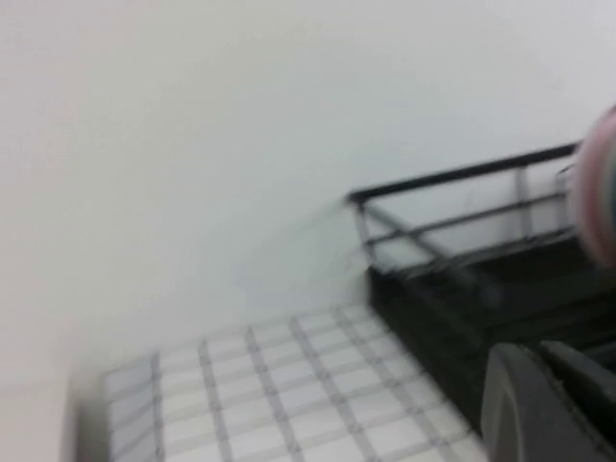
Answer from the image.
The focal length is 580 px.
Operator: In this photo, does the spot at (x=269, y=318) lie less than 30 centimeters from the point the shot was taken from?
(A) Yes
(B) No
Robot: B
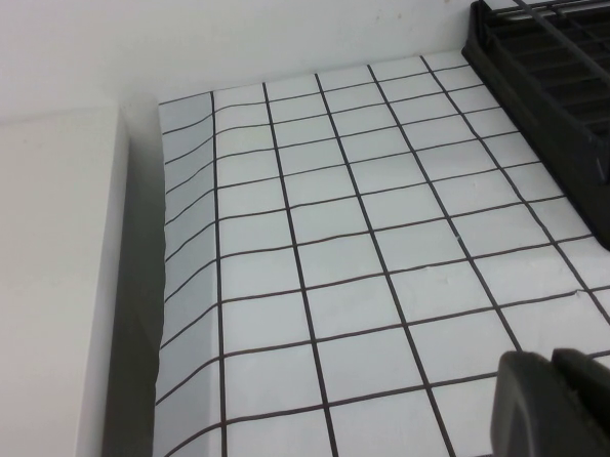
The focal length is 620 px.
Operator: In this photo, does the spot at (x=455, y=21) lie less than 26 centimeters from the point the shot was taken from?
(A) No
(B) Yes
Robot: A
